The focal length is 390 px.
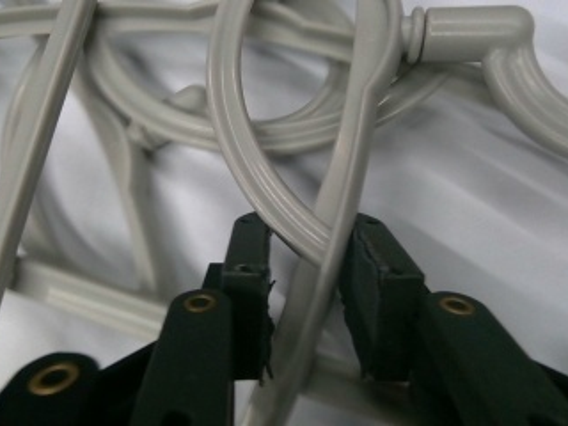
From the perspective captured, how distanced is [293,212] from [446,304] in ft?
0.112

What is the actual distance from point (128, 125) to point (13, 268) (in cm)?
6.2

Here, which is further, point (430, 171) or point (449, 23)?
point (430, 171)

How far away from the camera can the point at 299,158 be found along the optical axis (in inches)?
4.99

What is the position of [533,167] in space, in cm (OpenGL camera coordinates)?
(7.3, 1.3, -11.6)

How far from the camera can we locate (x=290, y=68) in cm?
13.5

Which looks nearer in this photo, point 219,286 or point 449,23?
point 219,286

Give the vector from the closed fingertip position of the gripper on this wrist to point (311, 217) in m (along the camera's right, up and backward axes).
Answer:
(0.002, 0.006, 0.030)

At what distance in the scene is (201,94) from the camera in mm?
129

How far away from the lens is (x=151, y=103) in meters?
0.121

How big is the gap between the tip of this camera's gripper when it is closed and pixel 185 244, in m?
0.039

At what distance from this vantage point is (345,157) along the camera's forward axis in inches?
3.29

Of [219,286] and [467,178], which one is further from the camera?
[467,178]

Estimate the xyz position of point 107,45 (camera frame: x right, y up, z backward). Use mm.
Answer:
(-61, 58, -130)

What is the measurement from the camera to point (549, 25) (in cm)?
12.6

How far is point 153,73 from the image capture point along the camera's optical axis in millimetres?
144

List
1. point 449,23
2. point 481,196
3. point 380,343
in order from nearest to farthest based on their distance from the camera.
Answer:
point 380,343
point 449,23
point 481,196

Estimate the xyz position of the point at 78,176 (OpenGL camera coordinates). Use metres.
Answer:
(-0.076, 0.013, -0.139)

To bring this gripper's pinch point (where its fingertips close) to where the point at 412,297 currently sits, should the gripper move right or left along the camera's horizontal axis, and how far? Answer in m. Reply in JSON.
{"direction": "right", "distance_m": 0.019}

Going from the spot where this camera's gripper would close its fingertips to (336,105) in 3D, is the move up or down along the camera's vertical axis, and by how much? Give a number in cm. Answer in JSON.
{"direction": "up", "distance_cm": 4.0}

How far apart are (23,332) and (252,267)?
106 millimetres

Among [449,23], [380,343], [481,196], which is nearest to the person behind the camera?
[380,343]

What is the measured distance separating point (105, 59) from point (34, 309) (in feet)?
0.294

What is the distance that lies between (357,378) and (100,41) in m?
0.132

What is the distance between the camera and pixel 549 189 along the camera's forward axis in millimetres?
114

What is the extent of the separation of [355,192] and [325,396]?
4.2 cm

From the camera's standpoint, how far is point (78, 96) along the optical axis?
142mm
